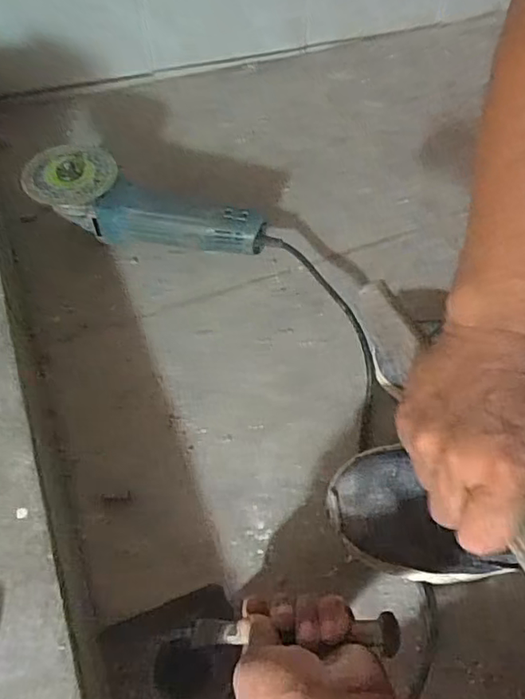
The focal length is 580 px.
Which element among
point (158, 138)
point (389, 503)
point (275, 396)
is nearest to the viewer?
point (389, 503)

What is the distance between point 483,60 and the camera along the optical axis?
93.3 centimetres

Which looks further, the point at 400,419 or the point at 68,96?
the point at 68,96

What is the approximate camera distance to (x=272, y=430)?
568 mm

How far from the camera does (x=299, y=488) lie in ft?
1.766

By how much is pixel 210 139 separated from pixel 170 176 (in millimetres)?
81

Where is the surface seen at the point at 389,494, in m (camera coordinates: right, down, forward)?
(0.102, 0.116, 0.467)

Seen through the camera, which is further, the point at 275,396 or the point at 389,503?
the point at 275,396

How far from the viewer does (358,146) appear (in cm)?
81.1

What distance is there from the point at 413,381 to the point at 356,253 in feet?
1.216

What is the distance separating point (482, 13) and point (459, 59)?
128mm

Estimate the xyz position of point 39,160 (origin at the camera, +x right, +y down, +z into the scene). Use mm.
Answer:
(-256, -217, 665)

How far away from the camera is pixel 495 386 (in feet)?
1.065

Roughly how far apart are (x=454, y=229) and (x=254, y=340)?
0.990 feet

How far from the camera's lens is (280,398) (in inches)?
23.16

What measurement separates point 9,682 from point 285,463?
10.72 inches

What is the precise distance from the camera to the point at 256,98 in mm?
854

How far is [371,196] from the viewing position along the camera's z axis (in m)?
0.761

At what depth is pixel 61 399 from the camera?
0.587 meters

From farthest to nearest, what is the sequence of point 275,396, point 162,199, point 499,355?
point 162,199 > point 275,396 > point 499,355

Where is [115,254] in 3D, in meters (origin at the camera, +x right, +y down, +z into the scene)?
(-0.177, -0.114, 0.698)

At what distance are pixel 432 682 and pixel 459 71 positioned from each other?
86.9 cm

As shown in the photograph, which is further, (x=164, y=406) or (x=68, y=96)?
(x=68, y=96)
